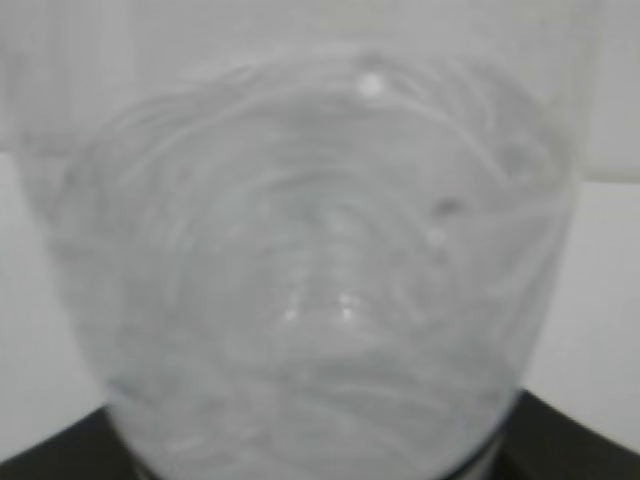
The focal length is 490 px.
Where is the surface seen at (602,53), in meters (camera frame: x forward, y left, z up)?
(0.315, -0.178, 0.107)

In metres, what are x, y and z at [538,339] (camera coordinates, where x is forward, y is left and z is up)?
(0.237, -0.103, -0.056)

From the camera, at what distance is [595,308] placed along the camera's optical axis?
0.247 metres

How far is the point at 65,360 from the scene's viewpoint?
0.827 ft

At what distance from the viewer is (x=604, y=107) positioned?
0.334 metres

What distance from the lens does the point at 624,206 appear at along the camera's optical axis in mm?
309

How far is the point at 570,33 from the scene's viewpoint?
0.320m

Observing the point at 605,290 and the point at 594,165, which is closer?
the point at 605,290

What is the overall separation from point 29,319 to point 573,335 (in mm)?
287

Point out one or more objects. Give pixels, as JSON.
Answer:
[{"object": "clear ribbed bottle", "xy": [320, 270]}]

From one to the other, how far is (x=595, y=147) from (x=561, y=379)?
0.662 feet

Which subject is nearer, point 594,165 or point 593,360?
point 593,360

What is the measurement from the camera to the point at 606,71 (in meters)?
0.321

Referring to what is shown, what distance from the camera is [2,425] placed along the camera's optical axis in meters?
0.225

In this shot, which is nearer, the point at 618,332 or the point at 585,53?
the point at 618,332

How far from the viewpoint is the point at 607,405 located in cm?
20.6

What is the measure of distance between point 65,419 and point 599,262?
11.07 inches
